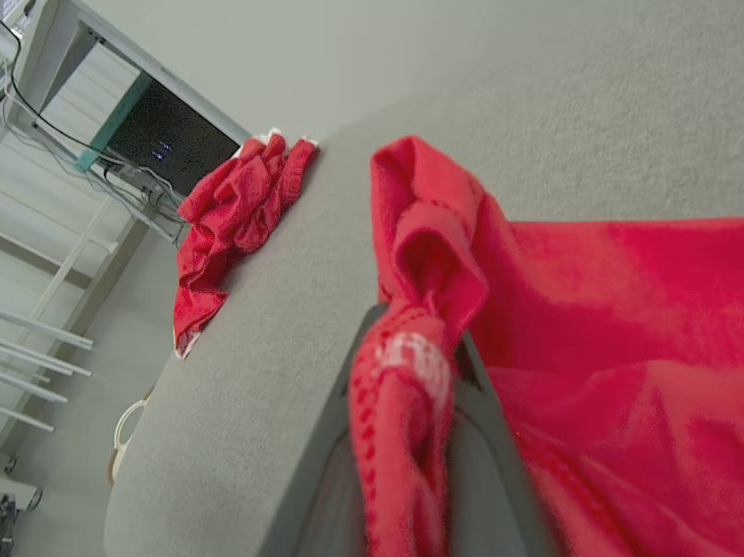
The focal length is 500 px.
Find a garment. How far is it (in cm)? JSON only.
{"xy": [233, 207], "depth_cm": 47.5}
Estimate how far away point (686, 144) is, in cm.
21.1
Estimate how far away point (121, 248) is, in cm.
255.2
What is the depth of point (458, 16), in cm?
73.4
